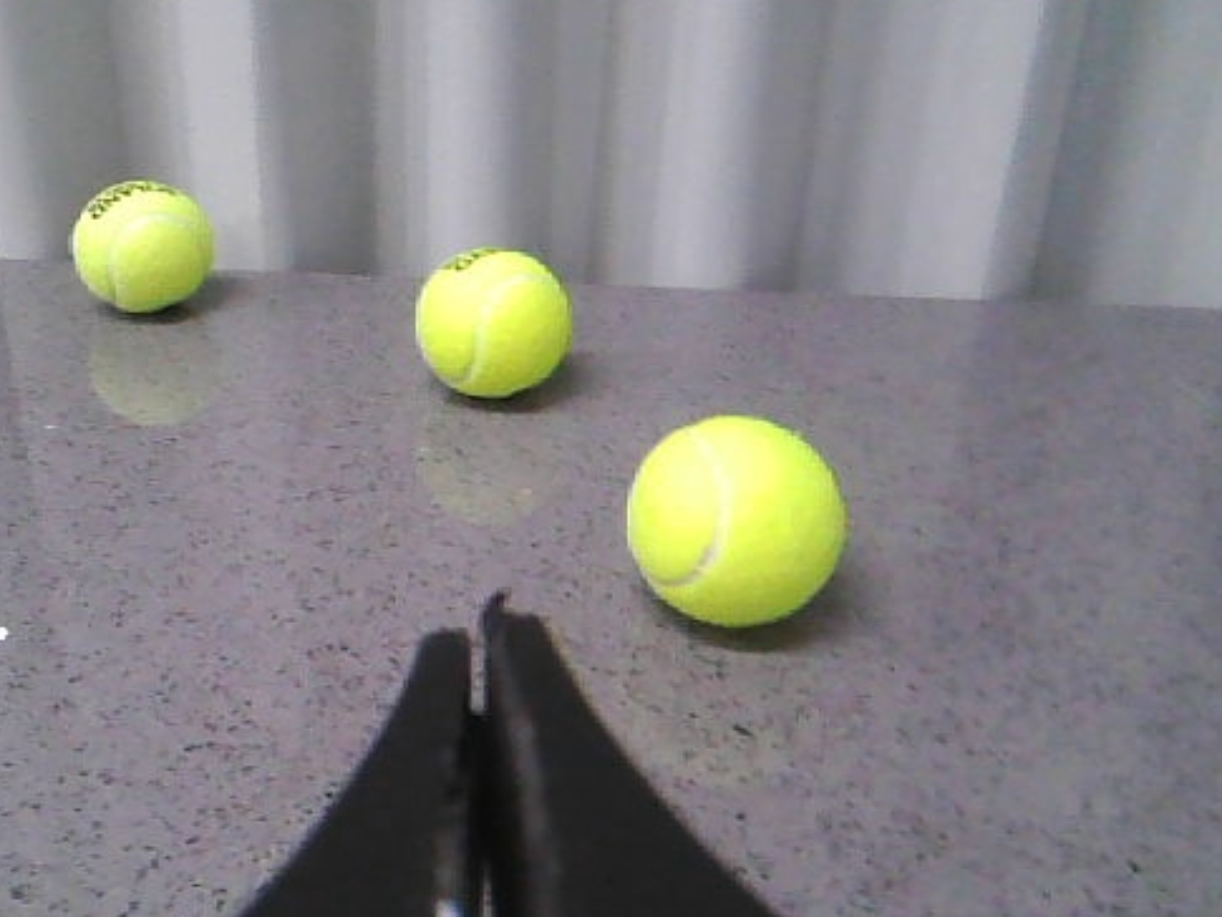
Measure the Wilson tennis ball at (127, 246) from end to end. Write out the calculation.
True span ≈ 6.7 cm
Edges: (74, 246), (212, 246)
Span in the image = 212 − 74 = 138 px
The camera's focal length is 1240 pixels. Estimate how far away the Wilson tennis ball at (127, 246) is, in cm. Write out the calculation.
Distance = focal length × true span ÷ span in the image = 1240 × 6.7 ÷ 138 = 60.2 cm
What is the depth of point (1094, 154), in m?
0.674
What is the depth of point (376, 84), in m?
0.692
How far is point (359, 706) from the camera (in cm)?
36.2
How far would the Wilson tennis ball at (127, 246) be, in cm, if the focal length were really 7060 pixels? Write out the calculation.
Distance = focal length × true span ÷ span in the image = 7060 × 6.7 ÷ 138 = 342.8 cm
